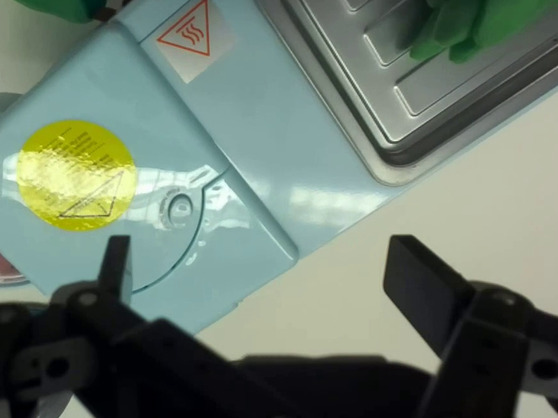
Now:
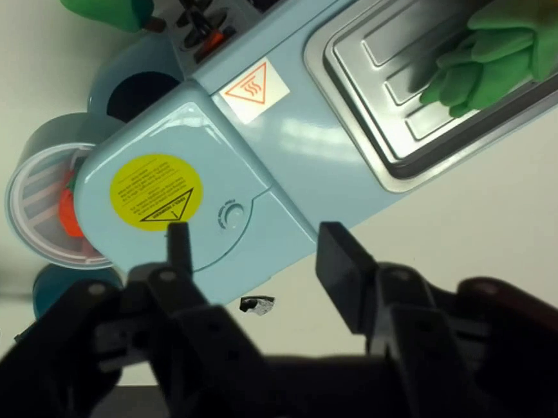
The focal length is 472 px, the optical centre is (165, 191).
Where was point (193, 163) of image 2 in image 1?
[121, 135]
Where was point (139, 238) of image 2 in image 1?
[58, 242]
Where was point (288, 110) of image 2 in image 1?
[240, 66]
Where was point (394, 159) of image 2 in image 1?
[386, 142]
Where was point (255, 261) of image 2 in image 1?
[213, 280]
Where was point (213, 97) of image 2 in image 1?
[143, 45]
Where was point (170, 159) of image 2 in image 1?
[92, 129]
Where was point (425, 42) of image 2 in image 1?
out of view
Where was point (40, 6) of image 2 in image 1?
out of view
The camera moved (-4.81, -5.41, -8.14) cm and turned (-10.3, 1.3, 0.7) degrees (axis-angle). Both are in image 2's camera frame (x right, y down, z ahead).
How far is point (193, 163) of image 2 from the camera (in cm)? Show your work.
In image 1: (121, 135)
Lens distortion: small
Without the rotation = (121, 135) rotated by (10.3, -1.3, -0.7) degrees = (107, 46)
Shift in y = 46 − 163 = -117 px
Pixels from centre = 46 − 191 = -145 px
Depth = (focal length × move down − pixels from centre × move ahead) ÷ shift = (472 × (-5.41) − (-145) × (-8.14)) ÷ (-117) = (-2553.52 − 1180.3) ÷ (-117) = -3733.82 ÷ (-117) = 31.9 cm
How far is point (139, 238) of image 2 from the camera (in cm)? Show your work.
In image 1: (58, 242)
Lens distortion: small
Without the rotation = (58, 242) rotated by (10.3, -1.3, -0.7) degrees = (47, 158)
Shift in x = 47 − 139 = -92 px
Pixels from centre = 47 − 165 = -118 px
Depth = (focal length × move right − pixels from centre × move ahead) ÷ shift = (472 × (-4.81) − (-118) × (-8.14)) ÷ (-92) = (-2270.32 − 960.52) ÷ (-92) = -3230.84 ÷ (-92) = 35.1 cm
